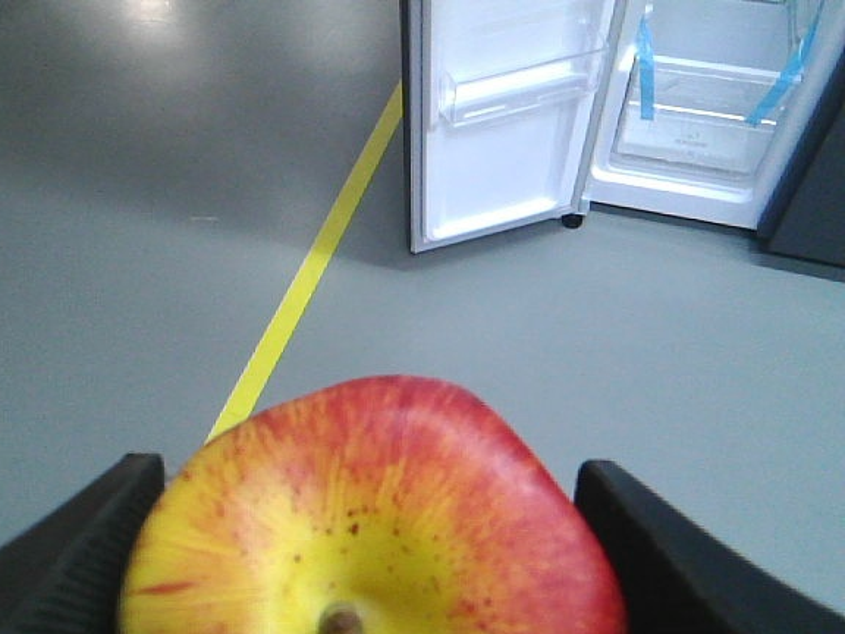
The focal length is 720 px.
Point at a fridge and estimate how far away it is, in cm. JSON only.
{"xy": [549, 109], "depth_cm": 133.5}
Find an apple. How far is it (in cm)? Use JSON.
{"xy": [367, 546], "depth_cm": 10.0}
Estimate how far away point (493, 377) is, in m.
1.384
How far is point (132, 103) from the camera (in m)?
2.026
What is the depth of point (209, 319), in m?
1.519
